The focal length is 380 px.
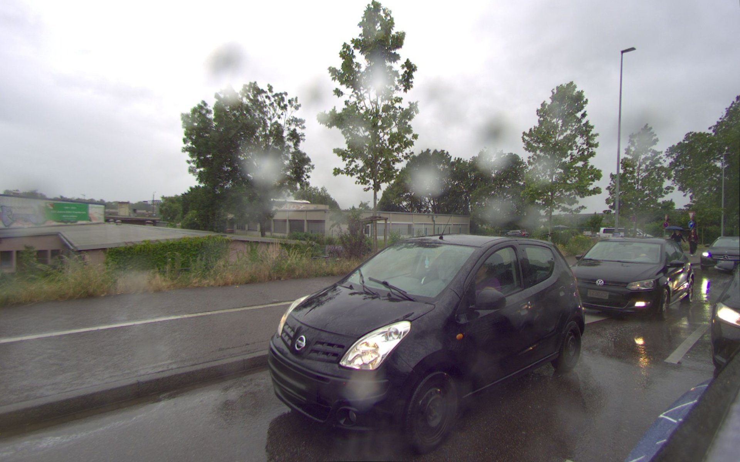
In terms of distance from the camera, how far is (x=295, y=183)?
138ft

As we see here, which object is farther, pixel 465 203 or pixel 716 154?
pixel 465 203

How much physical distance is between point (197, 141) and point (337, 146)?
21.7 m

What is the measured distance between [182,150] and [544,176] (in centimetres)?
2820

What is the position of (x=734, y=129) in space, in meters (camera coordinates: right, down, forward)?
(42.83, -10.80, 44.33)

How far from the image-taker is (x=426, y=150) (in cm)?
7670

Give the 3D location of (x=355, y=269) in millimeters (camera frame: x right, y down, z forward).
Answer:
(-101, 429, 3934)

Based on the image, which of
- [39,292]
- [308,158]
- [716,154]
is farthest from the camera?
[716,154]

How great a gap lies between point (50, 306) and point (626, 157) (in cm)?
3350

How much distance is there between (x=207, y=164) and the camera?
35806 millimetres

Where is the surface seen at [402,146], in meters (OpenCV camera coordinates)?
(1.28, -2.61, 13.03)

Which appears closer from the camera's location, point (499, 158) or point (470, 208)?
point (499, 158)

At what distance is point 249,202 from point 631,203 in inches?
1174

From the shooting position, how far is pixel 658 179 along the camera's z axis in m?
28.4

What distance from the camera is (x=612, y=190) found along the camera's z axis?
92.8 ft

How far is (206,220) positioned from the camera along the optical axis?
52.0 meters

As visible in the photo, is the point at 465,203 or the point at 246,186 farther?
the point at 465,203

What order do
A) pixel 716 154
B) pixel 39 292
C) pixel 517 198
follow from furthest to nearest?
1. pixel 517 198
2. pixel 716 154
3. pixel 39 292

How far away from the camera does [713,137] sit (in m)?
47.9

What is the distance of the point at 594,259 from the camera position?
6.89 metres

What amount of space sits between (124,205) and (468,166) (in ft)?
184

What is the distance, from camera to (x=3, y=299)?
5774 millimetres

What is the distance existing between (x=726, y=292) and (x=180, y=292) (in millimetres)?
7945
